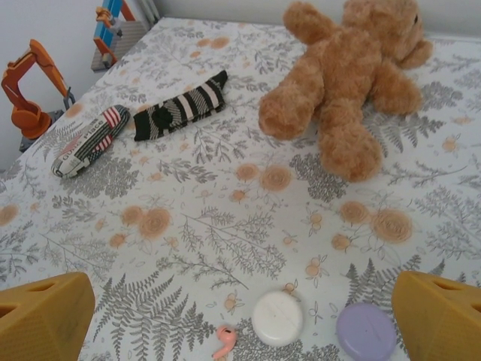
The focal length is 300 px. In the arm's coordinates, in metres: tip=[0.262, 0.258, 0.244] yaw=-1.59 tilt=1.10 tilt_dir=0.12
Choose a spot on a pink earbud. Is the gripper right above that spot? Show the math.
Pink earbud: pixel (226, 334)
Where the gripper would land: (308, 354)
Error right in the image ≈ -0.076 m
Error up in the image ≈ 0.019 m
Image right, in the arm's axes = (cos(yaw), sin(yaw)) = (cos(-1.59), sin(-1.59)) = (-0.019, -1.000)
Image up, in the arm's axes = (-sin(yaw), cos(yaw)) = (1.000, -0.019)
Move = error right × image right + error up × image up = -0.076 × (-0.019, -1.000) + 0.019 × (1.000, -0.019) = (0.020, 0.076) m
New position = tip + move = (0.262, 0.258) + (0.020, 0.076) = (0.282, 0.334) m
Length of the move = √(0.020² + 0.076²) = 0.079 m
Lined up (within 0.02 m)? 0.079 ≥ 0.02, so no
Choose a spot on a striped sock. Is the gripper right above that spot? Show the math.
Striped sock: pixel (161, 119)
Where the gripper would land: (308, 354)
Error right in the image ≈ -0.197 m
Error up in the image ≈ 0.345 m
Image right, in the arm's axes = (cos(yaw), sin(yaw)) = (cos(-1.59), sin(-1.59)) = (-0.019, -1.000)
Image up, in the arm's axes = (-sin(yaw), cos(yaw)) = (1.000, -0.019)
Move = error right × image right + error up × image up = -0.197 × (-0.019, -1.000) + 0.345 × (1.000, -0.019) = (0.349, 0.190) m
New position = tip + move = (0.262, 0.258) + (0.349, 0.190) = (0.611, 0.448) m
Length of the move = √(0.349² + 0.190²) = 0.397 m
Lined up (within 0.02 m)? 0.397 ≥ 0.02, so no
